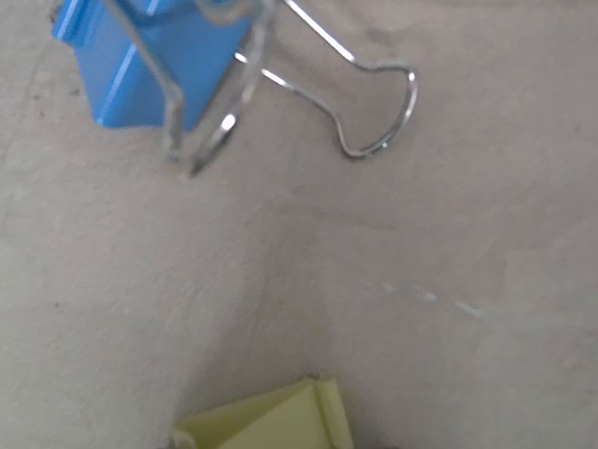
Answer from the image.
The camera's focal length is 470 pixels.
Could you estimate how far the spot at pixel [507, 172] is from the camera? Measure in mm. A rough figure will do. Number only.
108
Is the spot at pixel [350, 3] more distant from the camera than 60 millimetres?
yes
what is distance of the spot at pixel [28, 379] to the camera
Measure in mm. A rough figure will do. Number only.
103
